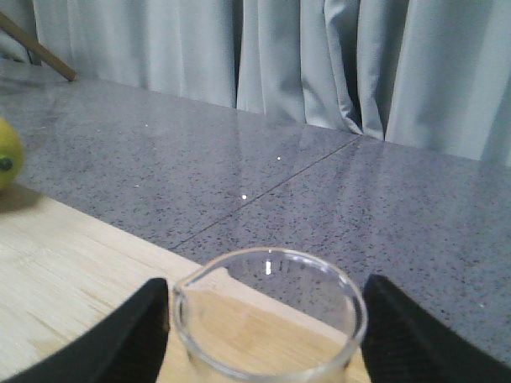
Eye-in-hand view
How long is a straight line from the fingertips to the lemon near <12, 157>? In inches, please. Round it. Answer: 9 inches.
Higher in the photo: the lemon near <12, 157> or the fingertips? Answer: The lemon near <12, 157>.
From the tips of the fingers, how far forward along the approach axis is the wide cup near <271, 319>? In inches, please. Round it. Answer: 2 inches.
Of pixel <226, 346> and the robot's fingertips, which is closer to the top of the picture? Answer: The robot's fingertips.
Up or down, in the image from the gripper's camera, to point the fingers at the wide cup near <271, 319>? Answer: Down.
